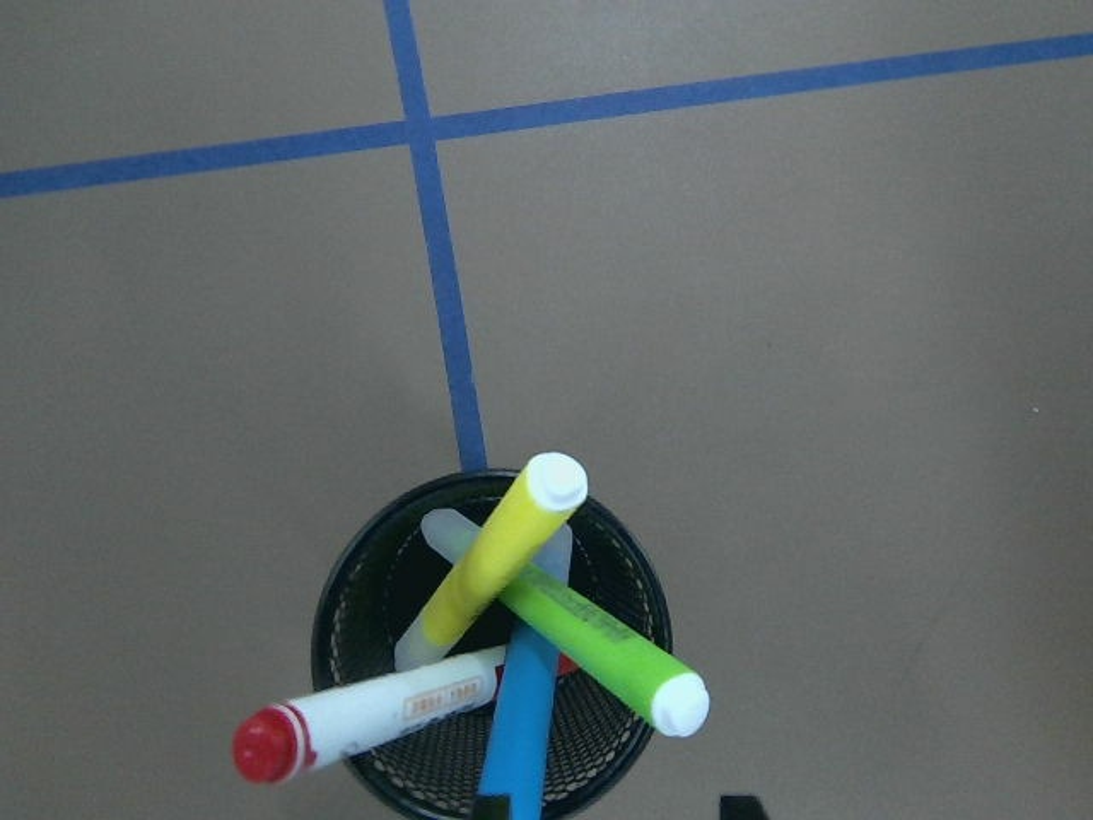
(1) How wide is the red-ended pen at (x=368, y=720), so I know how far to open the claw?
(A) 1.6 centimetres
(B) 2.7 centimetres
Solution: (A) 1.6 centimetres
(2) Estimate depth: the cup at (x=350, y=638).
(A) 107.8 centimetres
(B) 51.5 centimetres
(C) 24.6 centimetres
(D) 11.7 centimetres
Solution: (C) 24.6 centimetres
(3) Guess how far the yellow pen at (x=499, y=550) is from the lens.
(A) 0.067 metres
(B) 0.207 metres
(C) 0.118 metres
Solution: (B) 0.207 metres
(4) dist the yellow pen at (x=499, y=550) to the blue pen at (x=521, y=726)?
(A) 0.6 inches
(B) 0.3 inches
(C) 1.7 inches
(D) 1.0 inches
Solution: (C) 1.7 inches
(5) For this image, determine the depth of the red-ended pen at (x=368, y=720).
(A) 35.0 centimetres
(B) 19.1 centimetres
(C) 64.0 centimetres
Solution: (B) 19.1 centimetres
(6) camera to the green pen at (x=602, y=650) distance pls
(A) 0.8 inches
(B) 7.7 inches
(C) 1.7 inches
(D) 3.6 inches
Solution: (B) 7.7 inches
